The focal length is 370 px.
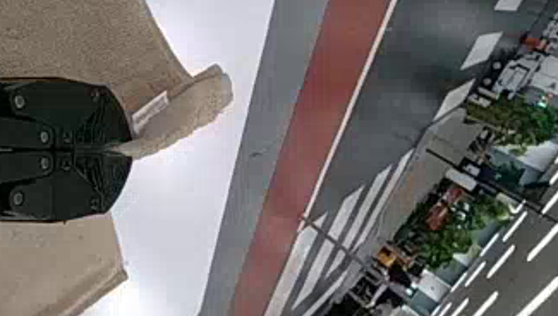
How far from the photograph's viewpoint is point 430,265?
34.063 feet

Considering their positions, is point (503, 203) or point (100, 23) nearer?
point (100, 23)

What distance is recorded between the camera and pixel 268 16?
1.464 feet

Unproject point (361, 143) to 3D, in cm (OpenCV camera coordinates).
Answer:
(87.8, -15.9, 406.1)

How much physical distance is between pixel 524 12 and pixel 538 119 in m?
2.23

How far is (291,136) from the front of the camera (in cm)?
271.0

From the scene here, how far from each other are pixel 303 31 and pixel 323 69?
485 millimetres

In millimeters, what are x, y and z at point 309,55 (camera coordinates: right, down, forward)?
(190, -640, 2327)

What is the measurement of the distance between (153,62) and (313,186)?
329.7 cm

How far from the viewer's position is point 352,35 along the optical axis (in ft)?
8.59

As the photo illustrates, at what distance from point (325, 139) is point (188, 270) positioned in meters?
2.67

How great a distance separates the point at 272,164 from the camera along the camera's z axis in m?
2.69

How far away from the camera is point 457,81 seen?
6.23 metres

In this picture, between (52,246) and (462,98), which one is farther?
(462,98)

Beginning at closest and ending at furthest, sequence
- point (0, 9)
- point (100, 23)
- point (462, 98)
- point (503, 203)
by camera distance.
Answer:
point (0, 9)
point (100, 23)
point (462, 98)
point (503, 203)

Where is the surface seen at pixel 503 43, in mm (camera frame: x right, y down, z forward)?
(4642, -2371, 7886)

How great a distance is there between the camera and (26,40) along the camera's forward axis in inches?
10.35

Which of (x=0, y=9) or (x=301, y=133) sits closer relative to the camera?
(x=0, y=9)

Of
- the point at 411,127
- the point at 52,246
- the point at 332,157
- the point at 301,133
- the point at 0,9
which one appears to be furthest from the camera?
the point at 411,127

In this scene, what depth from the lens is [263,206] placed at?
2.94m

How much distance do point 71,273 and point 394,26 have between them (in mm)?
3130

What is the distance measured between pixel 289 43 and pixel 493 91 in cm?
776.5

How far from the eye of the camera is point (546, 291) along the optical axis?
5.82m
